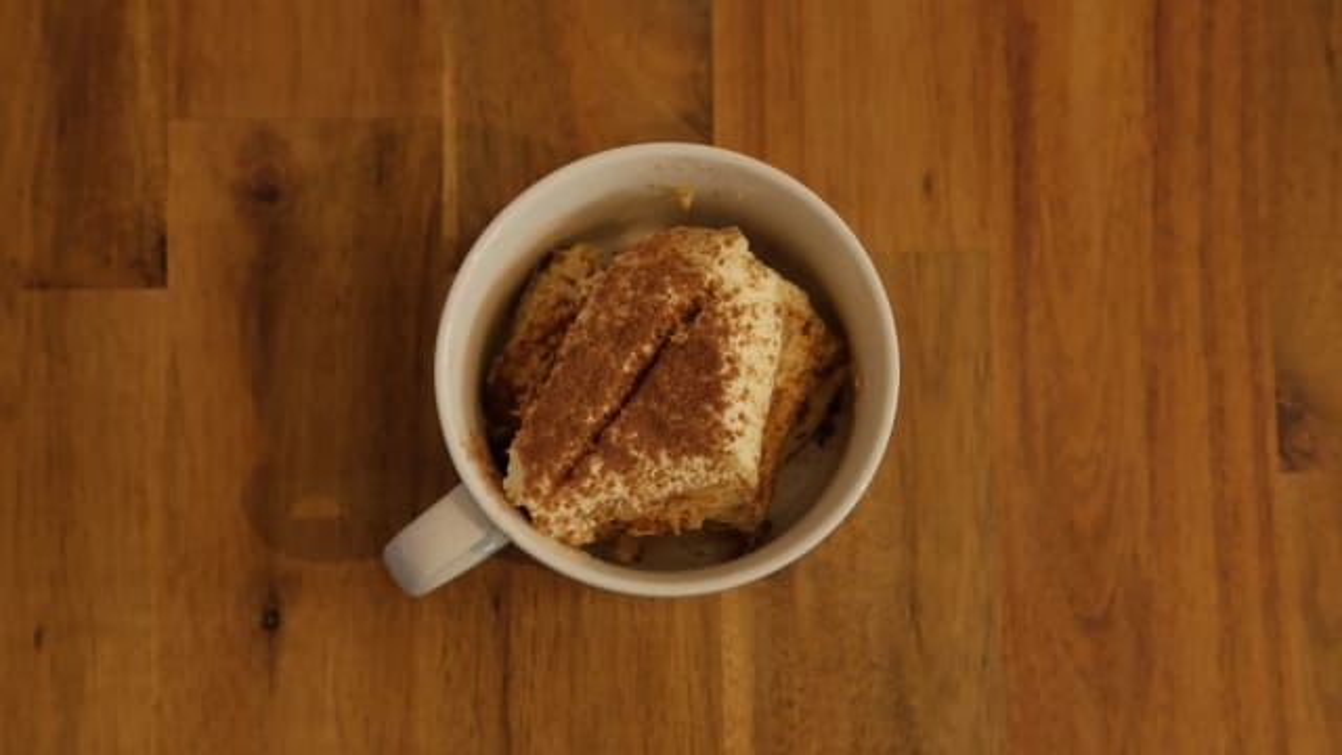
Tell me how far into the scene the mug rim near [573, 554] sits, measured from the camera.
Answer: 423 millimetres
Along the viewing direction, how far away is the dessert in mug near [657, 386]?
Answer: 421 millimetres
How far is the mug handle near [441, 544] away from the white mug near [615, 219]?
Answer: 86 millimetres
